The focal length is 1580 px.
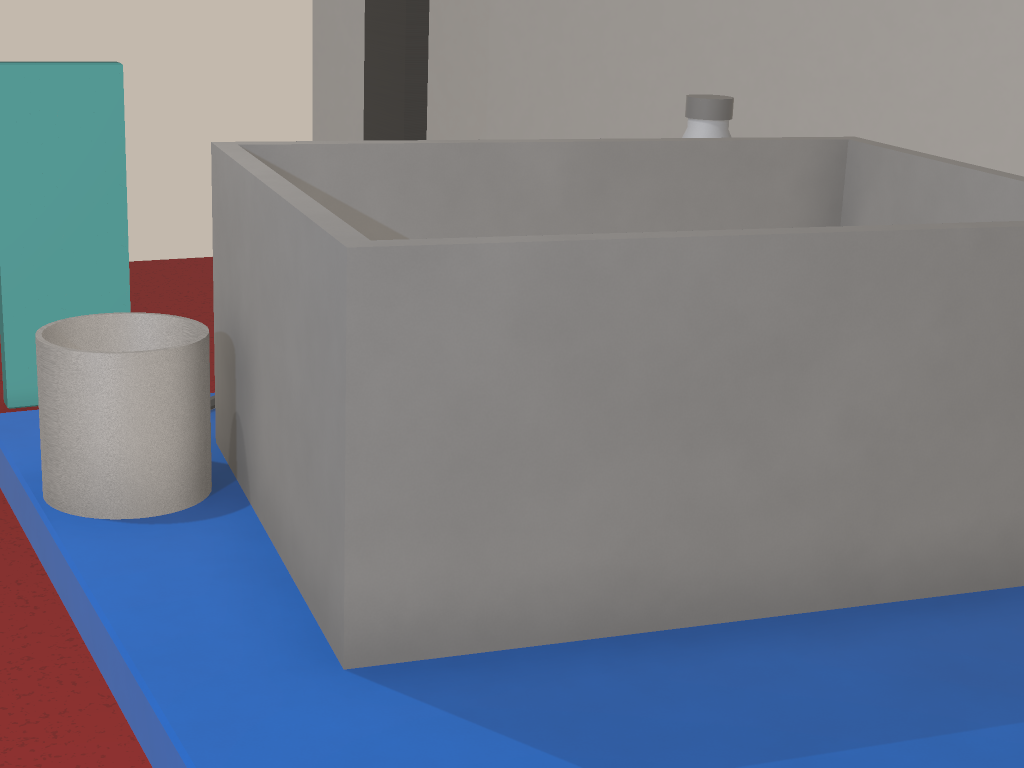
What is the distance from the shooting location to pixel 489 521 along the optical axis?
0.631 m

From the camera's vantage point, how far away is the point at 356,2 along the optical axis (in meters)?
5.997

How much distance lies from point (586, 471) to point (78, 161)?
320.3 centimetres

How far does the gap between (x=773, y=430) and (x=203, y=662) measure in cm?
25.3

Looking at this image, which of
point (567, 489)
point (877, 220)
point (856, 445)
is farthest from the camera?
point (877, 220)

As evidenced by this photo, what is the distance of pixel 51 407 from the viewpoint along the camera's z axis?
0.772m

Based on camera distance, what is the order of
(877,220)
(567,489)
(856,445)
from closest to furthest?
(567,489)
(856,445)
(877,220)

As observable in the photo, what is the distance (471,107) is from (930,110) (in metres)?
1.861

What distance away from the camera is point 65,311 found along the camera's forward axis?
370.1cm

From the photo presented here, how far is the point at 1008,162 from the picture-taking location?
416.0 cm

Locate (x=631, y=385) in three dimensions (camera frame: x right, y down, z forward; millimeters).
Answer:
(48, 1, 637)

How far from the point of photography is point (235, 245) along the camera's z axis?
2.624 feet

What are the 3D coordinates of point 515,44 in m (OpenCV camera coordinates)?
(0.012, -1.164, 5.416)

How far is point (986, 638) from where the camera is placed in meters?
0.678

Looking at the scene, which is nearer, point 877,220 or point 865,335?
point 865,335

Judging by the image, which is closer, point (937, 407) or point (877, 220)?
point (937, 407)

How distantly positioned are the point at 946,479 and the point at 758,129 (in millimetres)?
4143

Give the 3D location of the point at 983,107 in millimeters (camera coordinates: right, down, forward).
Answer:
(1249, -733, 4187)

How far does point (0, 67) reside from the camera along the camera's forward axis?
3.496 m

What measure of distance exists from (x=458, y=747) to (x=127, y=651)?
0.152m

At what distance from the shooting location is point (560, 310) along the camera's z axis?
2.024 ft

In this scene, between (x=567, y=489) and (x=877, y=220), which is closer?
(x=567, y=489)

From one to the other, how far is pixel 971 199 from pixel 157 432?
0.449m
